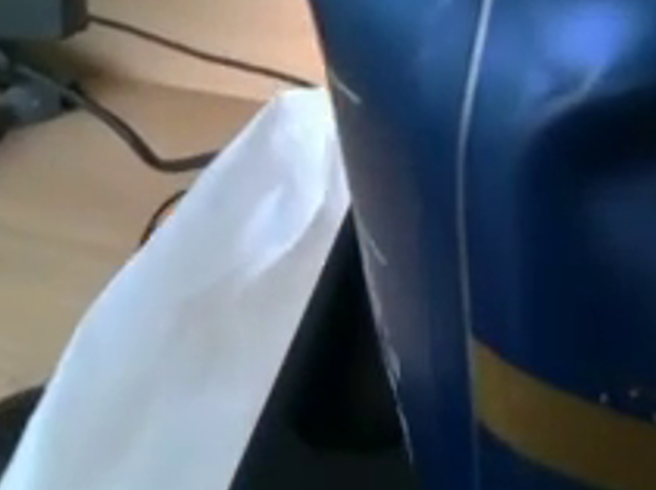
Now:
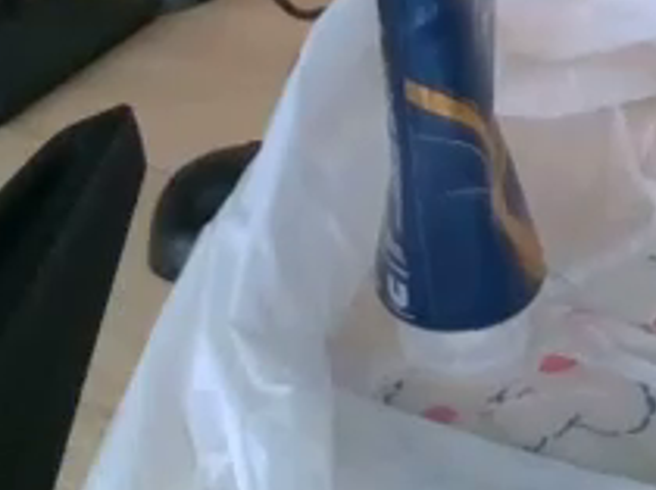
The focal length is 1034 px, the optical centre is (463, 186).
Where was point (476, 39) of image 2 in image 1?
hidden
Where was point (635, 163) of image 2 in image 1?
hidden
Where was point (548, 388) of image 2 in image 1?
out of view
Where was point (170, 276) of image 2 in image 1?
out of view
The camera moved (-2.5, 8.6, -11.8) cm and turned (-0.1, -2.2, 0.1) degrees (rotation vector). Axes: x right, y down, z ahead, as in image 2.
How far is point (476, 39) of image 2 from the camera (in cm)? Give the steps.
Match in image 1: hidden, so can't triangulate
Estimated depth ≈ 28.7 cm
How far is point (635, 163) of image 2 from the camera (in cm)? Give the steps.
Match in image 1: hidden, so can't triangulate
Estimated depth ≈ 44.0 cm
